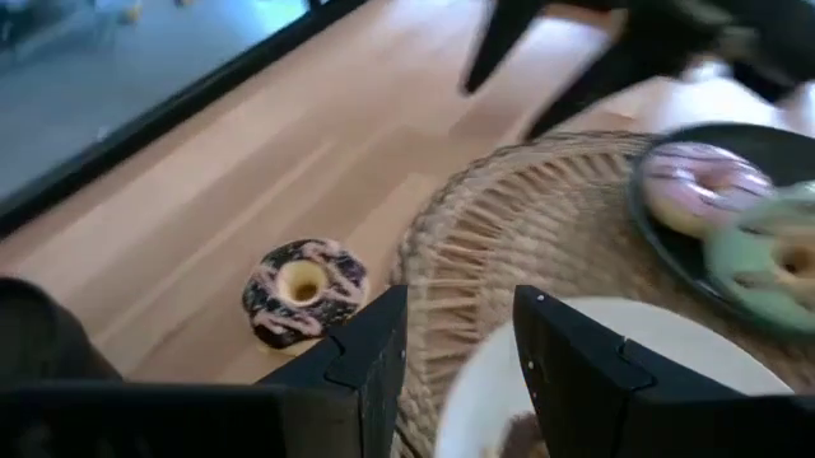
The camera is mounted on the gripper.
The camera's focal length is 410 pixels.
**Question:** the fingertips are the origin. camera axes are x right, y down, z forward. where is the chocolate-iced donut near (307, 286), in cm?
**Answer:** [-7.8, 1.6, 16.0]

